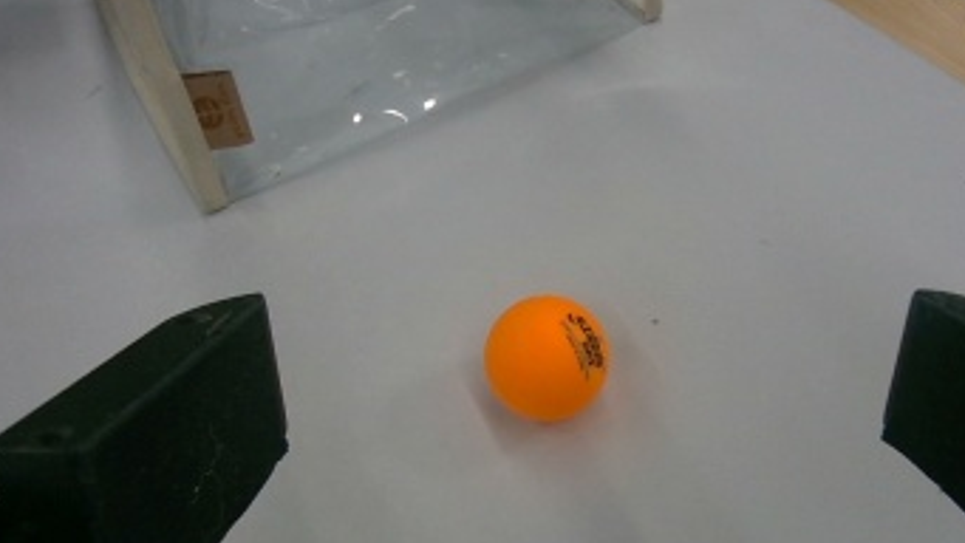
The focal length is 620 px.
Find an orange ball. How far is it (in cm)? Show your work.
Position in the image: (547, 340)
Edge pixels: (485, 357), (609, 357)
Size in pixels = 609 - 485 = 124 px
Actual size: about 3.9 cm
Depth = focal length * actual size / size in pixels = 620 * 3.9 / 124 = 19.5 cm
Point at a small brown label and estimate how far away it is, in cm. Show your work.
Position in the image: (213, 91)
Edge pixels: (206, 73), (230, 146)
Size in pixels = sqrt((230 - 206)^2 + (146 - 73)^2) = 77 px
Actual size: about 2.9 cm
Depth = focal length * actual size / size in pixels = 620 * 2.9 / 77 = 23.4 cm
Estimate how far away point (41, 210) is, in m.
0.271
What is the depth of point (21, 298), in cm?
24.5
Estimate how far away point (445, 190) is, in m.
0.269
